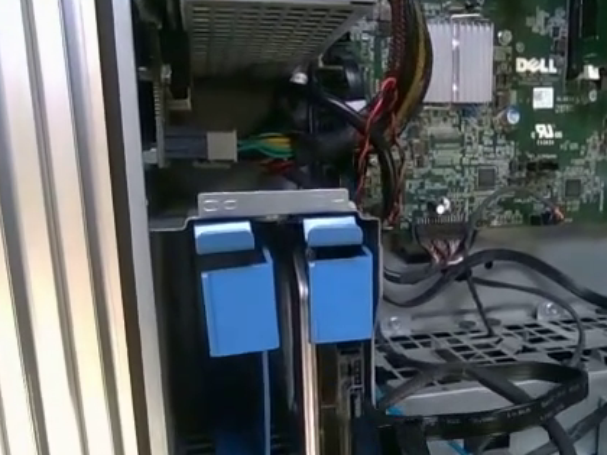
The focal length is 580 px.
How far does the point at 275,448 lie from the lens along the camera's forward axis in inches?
8.45

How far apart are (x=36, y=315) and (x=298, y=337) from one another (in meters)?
0.188

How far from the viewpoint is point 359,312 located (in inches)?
6.87

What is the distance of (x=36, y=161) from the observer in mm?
303

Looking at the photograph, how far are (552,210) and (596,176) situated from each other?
1.75 inches

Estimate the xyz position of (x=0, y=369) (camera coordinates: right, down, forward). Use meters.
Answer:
(-0.159, 0.075, 0.304)

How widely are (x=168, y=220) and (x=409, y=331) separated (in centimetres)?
19.9

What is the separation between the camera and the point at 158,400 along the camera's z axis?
0.156 m

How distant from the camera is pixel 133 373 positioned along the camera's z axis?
0.155 metres

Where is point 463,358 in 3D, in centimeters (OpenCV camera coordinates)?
(8.2, 6.8, 28.6)

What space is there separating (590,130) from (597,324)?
0.380ft

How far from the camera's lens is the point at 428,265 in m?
0.319

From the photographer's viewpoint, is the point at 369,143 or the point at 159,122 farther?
the point at 369,143

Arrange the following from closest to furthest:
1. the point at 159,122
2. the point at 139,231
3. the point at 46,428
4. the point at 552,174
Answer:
the point at 139,231, the point at 159,122, the point at 46,428, the point at 552,174

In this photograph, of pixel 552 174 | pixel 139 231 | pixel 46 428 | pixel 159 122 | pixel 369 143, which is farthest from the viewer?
pixel 552 174

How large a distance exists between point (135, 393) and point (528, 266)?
26.6 centimetres

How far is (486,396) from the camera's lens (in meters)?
0.250

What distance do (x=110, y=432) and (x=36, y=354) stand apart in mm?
59

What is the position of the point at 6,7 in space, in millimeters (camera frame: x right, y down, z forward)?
(-145, -107, 295)

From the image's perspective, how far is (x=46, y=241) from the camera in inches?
12.05

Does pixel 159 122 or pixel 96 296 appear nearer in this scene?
pixel 159 122

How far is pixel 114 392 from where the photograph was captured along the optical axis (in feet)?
1.042

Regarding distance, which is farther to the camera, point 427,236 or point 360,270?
point 427,236
